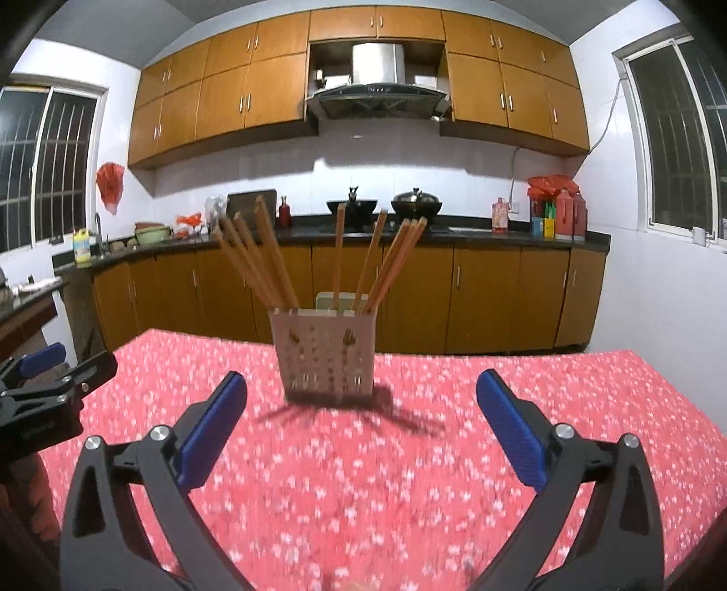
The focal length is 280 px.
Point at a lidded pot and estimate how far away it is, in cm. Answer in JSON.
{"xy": [416, 202], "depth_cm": 155.0}
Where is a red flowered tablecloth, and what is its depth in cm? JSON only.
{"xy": [409, 455], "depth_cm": 27.8}
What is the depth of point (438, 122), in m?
1.705
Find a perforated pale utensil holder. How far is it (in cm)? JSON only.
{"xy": [325, 350], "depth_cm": 33.9}
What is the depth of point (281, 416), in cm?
33.9
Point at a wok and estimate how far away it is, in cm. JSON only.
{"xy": [352, 207], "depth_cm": 154.3}
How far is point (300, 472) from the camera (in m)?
0.250
